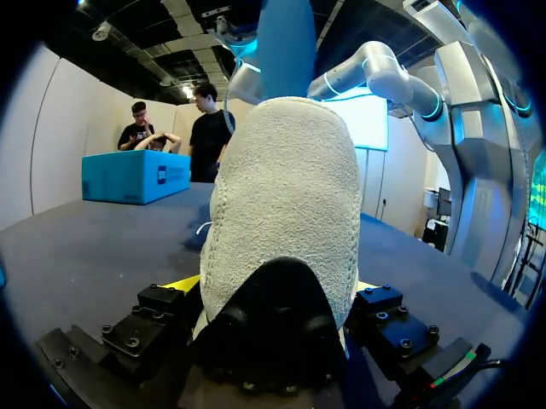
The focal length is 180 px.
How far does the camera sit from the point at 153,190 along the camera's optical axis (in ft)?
1.383

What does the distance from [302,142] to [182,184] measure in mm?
673

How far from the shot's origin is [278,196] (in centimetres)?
8.3

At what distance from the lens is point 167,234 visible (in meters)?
0.235

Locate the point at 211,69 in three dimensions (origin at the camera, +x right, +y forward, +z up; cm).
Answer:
(-167.4, 369.1, 387.2)

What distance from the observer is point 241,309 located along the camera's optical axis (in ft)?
0.205

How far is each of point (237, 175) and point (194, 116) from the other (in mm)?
2875

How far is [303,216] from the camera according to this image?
0.081m

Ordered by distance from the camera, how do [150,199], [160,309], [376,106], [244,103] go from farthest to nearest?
[244,103] > [376,106] > [150,199] > [160,309]

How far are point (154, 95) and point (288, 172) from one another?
5859 millimetres

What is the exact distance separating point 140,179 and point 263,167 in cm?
42.5

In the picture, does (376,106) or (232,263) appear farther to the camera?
(376,106)

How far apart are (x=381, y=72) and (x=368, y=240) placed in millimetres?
435

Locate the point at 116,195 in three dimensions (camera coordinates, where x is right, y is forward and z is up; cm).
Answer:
(-42.6, 35.9, 3.6)

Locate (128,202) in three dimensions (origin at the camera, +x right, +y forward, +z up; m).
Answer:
(-0.379, 0.368, 0.017)

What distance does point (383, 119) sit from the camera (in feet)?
4.210

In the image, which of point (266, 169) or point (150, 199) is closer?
point (266, 169)

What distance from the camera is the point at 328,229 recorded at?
0.080 metres

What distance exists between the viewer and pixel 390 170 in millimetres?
2102

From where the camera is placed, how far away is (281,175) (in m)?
0.087

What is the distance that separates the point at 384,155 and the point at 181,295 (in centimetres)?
268.9

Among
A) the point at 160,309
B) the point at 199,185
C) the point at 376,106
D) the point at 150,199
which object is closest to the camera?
the point at 160,309
